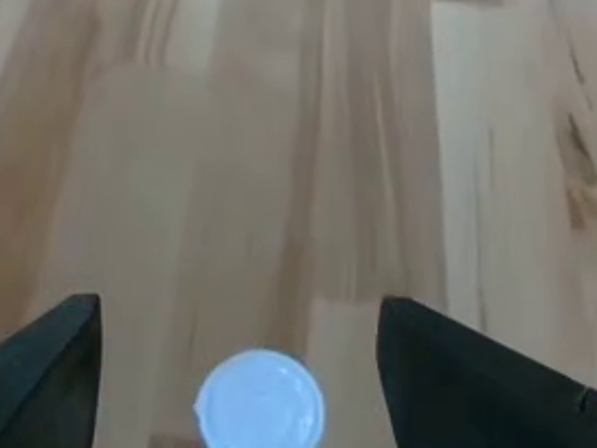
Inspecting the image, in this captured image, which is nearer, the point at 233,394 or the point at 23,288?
the point at 233,394

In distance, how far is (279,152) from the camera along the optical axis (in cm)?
25.6

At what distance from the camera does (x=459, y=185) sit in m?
0.260

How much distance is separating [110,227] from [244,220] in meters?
0.045

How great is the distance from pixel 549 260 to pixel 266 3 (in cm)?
14.7

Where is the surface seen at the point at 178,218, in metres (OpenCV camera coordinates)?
(-0.041, -0.002, 0.237)

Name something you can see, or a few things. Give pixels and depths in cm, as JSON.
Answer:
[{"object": "small pink bottle", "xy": [255, 427], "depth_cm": 14.9}]

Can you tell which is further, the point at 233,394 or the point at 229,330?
the point at 229,330

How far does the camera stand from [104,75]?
10.32 inches

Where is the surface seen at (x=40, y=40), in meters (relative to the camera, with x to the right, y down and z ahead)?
(-0.102, -0.072, 0.267)

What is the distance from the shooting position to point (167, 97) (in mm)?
262

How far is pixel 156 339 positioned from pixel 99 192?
2.24 inches

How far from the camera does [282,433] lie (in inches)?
5.85

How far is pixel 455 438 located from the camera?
8.7cm

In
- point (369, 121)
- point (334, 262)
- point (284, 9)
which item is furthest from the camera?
point (284, 9)

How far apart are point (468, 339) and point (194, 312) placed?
0.456 feet

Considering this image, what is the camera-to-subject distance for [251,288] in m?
0.228

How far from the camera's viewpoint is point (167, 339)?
215 millimetres
